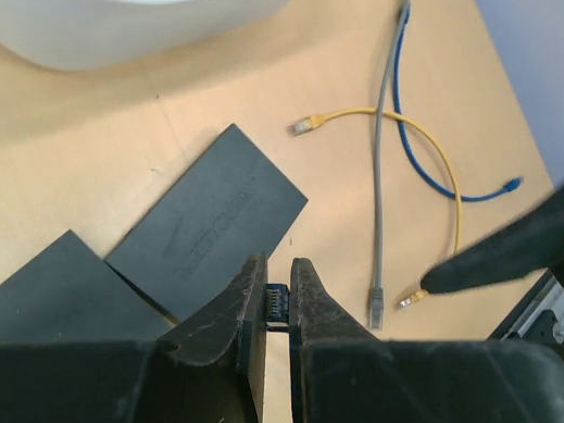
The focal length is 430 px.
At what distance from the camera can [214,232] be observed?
0.342 meters

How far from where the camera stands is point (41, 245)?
29.9 cm

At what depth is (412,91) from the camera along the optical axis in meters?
0.555

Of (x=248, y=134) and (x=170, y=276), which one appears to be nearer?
(x=170, y=276)

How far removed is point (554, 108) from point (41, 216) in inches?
29.67

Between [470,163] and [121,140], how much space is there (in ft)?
1.525

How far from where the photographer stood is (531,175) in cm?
67.7

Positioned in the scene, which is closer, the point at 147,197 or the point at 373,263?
the point at 147,197

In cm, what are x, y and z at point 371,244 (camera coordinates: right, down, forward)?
(9.7, 3.6, 46.1)

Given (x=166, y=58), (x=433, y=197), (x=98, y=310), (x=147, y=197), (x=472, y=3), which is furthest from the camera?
(x=472, y=3)

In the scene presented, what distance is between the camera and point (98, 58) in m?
0.313

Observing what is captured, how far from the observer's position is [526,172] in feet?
2.199

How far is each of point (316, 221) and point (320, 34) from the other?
0.219 m

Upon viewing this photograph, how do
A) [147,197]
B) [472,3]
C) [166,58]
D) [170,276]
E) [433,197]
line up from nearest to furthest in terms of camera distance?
1. [170,276]
2. [147,197]
3. [166,58]
4. [433,197]
5. [472,3]

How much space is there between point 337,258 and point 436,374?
40.5cm

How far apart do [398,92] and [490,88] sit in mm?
233

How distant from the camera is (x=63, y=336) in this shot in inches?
10.81

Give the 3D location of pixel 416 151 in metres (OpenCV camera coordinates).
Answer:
(0.171, -0.076, 0.534)

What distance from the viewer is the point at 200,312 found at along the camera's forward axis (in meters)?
0.095

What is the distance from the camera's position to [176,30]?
0.328 meters

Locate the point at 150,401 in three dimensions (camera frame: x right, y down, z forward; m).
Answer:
(-0.012, 0.017, 0.038)

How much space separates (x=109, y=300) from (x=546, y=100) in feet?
2.402

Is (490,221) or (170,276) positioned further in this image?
(490,221)
